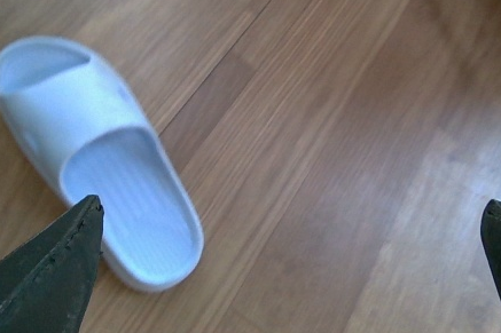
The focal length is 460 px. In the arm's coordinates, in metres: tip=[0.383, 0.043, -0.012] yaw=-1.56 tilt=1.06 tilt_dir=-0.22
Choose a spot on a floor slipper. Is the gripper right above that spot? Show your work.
Floor slipper: at (100, 155)
Spot straight below the gripper: (109, 310)
Offset right in the picture ≈ -0.028 m
Offset up in the picture ≈ 0.119 m
Picture right, in the arm's axes = (cos(yaw), sin(yaw)) = (cos(-1.56), sin(-1.56)) = (0.011, -1.000)
Picture up, in the arm's axes = (-sin(yaw), cos(yaw)) = (1.000, 0.011)
Move = offset right × picture right + offset up × picture up = -0.028 × (0.011, -1.000) + 0.119 × (1.000, 0.011) = (0.119, 0.029) m
Goal = tip + move = (0.383, 0.043) + (0.119, 0.029) = (0.502, 0.072) m
Length of the move = √(0.119² + 0.029²) = 0.122 m
Lined up (within 0.02 m)? 0.122 ≥ 0.02, so no
